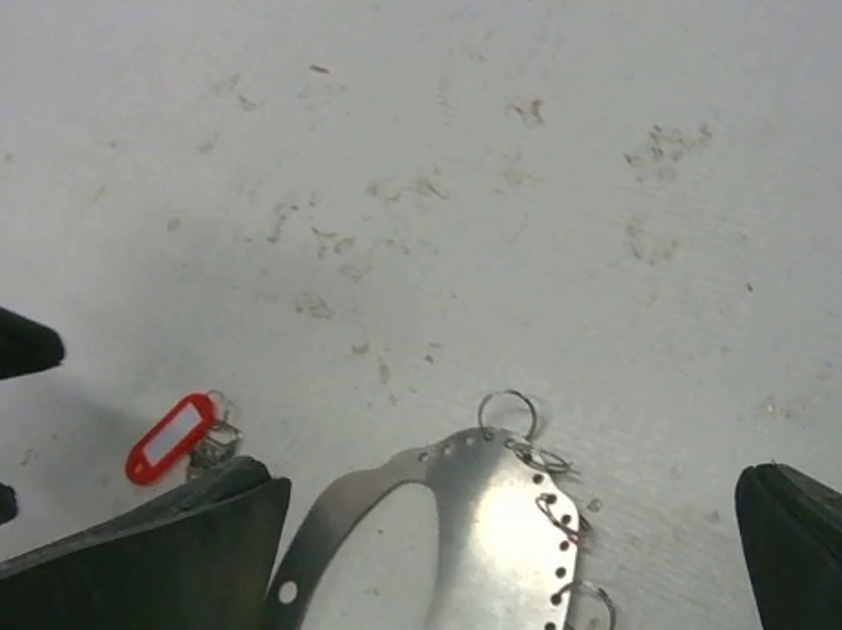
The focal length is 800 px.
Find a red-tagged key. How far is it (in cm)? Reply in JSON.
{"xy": [181, 428], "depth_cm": 35.1}
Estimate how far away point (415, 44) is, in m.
0.40
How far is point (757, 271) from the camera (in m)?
0.31
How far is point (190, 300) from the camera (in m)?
0.38
